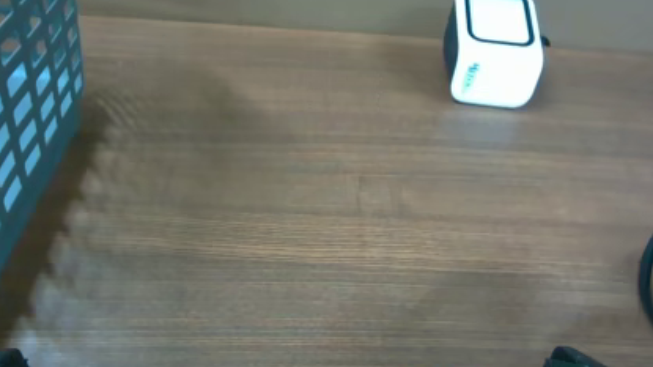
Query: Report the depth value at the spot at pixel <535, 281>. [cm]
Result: 40.0 centimetres
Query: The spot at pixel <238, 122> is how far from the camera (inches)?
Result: 19.9 inches
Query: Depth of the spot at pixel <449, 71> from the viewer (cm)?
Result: 59.2 centimetres
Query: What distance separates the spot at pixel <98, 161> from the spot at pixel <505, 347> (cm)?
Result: 35.9 centimetres
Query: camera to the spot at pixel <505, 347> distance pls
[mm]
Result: 354 millimetres
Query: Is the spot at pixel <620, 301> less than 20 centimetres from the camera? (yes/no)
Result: no
